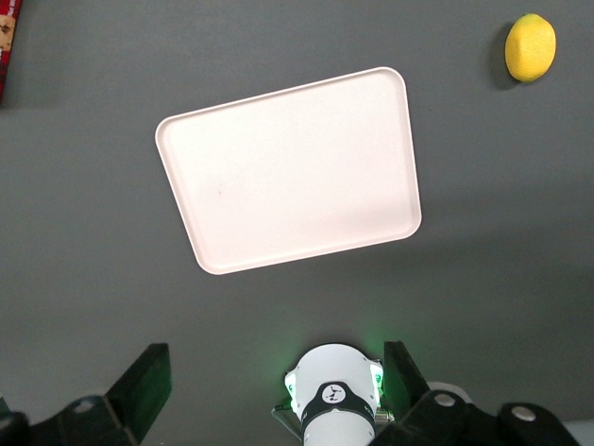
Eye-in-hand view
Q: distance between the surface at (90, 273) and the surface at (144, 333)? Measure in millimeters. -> Best guess: 137 mm.
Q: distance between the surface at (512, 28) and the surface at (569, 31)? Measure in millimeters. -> Best guess: 78 mm.
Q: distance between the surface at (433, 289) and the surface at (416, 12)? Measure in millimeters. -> Best guess: 403 mm.
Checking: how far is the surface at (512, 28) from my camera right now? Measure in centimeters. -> 45.1 cm, roughly.
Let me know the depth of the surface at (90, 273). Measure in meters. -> It's about 0.599 m away.
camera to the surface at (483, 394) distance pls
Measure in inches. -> Its depth is about 25.8 in.
